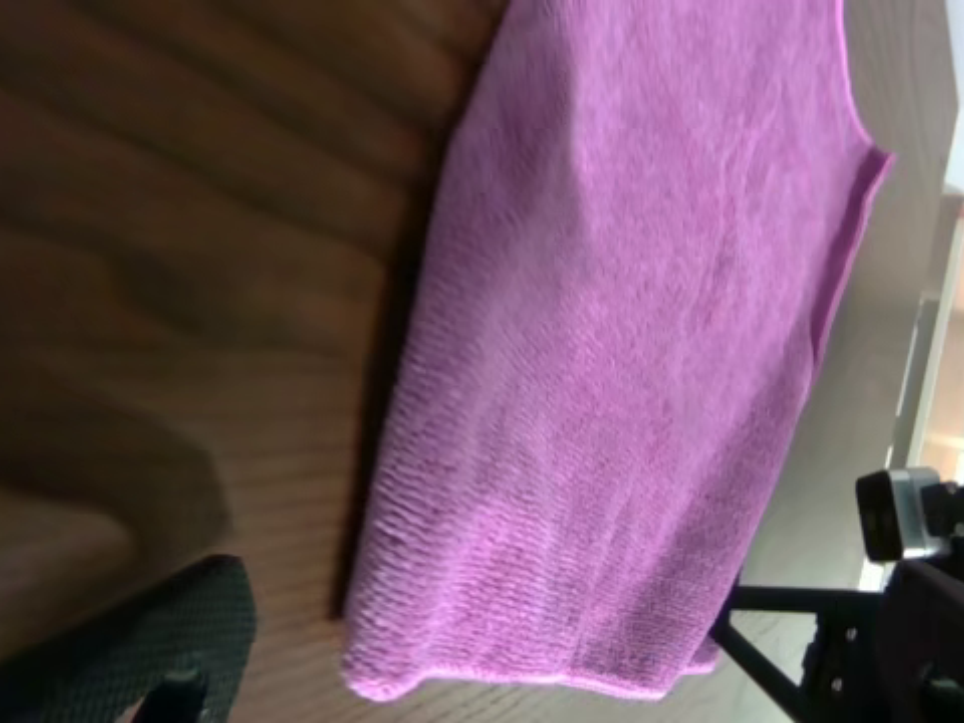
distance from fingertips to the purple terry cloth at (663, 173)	14.1 cm
